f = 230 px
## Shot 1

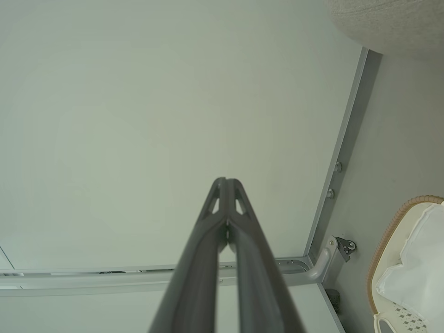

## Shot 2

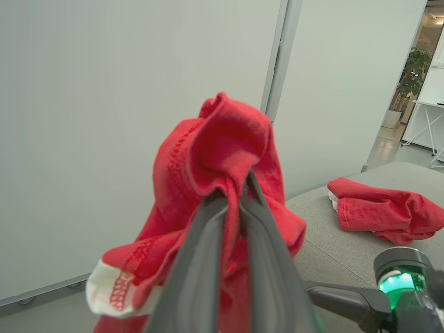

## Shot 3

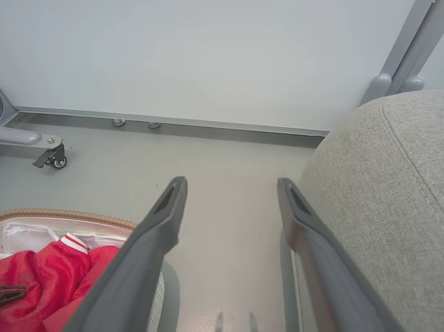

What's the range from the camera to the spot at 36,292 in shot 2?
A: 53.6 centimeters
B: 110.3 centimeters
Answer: A
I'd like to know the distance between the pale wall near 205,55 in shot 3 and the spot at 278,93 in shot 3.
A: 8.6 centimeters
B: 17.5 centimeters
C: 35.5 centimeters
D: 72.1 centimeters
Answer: B
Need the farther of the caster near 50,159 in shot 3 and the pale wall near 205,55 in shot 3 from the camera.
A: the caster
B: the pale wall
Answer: A
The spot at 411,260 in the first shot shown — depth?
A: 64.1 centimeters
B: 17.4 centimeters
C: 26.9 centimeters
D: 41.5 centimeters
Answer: D
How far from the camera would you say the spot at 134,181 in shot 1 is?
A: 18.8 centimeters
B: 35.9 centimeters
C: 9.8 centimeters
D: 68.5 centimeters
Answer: D
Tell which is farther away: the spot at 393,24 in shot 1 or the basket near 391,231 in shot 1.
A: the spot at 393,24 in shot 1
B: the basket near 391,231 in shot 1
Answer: B
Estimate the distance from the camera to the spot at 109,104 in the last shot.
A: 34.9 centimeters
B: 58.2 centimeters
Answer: B
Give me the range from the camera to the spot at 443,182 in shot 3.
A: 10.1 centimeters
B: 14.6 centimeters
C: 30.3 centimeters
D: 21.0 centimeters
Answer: B
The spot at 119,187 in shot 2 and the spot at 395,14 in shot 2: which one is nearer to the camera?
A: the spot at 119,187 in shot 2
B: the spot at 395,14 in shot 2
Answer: A
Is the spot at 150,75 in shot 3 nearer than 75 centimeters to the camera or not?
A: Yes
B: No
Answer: A
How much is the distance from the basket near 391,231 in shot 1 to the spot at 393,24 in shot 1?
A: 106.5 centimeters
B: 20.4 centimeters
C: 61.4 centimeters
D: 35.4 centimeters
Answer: D
